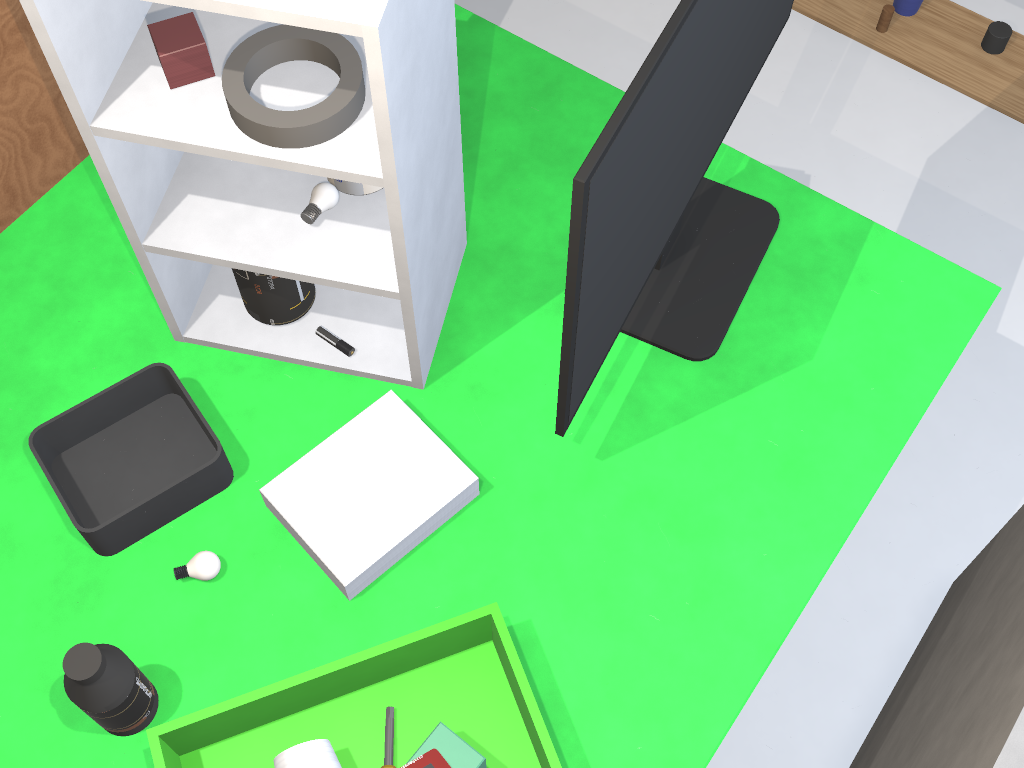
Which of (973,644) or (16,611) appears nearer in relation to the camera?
(16,611)

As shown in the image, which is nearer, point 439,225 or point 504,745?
point 504,745

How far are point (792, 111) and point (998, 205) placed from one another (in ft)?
1.314

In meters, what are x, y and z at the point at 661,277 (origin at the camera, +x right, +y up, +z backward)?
(0.156, 0.111, -1.274)

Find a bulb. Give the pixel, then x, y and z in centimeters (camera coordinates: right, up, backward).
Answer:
(320,201), at (-17.2, 16.4, -109.7)

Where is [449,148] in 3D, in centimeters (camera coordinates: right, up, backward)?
(-5.7, 21.4, -111.2)

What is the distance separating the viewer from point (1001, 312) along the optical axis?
2.039 metres

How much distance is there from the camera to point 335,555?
1.092m

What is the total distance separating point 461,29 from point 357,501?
25.07 inches

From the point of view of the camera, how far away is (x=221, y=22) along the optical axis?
3.336 ft

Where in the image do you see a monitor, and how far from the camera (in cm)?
(655, 193), 102.0 cm

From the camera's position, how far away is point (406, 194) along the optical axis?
974mm

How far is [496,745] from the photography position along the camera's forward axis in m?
1.045

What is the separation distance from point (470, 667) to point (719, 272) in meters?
0.487

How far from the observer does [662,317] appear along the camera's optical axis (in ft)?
4.099

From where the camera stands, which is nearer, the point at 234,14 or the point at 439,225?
the point at 234,14

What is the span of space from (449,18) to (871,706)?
117.4 centimetres

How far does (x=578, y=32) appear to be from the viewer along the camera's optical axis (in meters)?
2.351

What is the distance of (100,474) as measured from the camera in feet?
3.836
